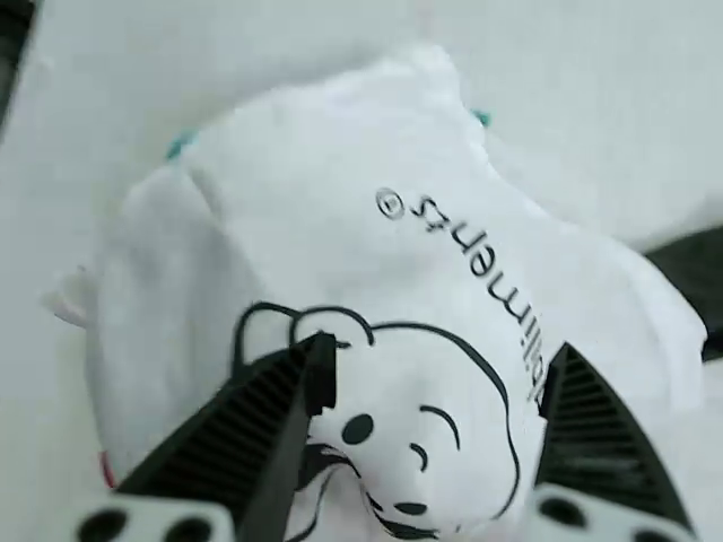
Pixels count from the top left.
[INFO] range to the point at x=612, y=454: 3 in.
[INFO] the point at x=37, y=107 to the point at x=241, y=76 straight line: 6 in.
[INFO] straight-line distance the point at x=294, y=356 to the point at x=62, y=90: 13 in.
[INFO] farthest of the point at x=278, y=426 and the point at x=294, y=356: The point at x=294, y=356.
